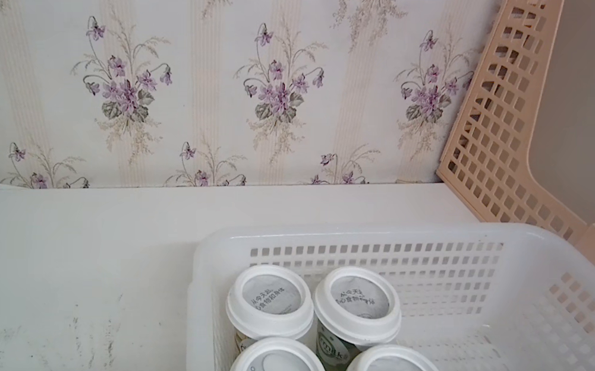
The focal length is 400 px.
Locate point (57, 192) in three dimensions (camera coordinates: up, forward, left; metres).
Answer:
(-0.008, 0.510, 0.329)

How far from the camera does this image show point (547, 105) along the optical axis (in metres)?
0.559

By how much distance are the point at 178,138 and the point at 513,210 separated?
0.459 meters

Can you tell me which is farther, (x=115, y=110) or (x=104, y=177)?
(x=104, y=177)

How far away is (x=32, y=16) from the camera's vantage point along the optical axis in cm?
45.6

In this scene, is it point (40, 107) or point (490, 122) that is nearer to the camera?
point (40, 107)

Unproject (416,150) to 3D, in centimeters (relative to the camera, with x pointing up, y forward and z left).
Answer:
(4.9, 68.9, -18.6)

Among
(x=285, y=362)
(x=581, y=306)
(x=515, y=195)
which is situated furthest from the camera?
(x=515, y=195)

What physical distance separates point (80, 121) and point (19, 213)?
0.454ft

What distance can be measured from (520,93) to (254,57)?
0.341 m

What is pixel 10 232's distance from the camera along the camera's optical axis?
438 millimetres

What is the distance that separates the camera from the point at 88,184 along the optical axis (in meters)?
0.560

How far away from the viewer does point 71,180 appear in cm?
55.1

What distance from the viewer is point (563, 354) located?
37.5 cm

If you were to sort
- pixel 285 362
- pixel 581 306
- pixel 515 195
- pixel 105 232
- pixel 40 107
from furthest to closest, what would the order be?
pixel 515 195 > pixel 40 107 > pixel 105 232 > pixel 581 306 > pixel 285 362

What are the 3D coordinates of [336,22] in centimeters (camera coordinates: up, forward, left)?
(19.7, 56.0, -4.5)

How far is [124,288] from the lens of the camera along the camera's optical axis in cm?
39.9

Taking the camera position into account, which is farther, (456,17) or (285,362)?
(456,17)

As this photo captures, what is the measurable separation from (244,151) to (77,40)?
25.6 cm

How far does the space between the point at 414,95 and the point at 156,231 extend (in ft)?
1.380

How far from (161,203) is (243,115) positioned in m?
0.166

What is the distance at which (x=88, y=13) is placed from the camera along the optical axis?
0.471 m

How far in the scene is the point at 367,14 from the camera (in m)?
0.567
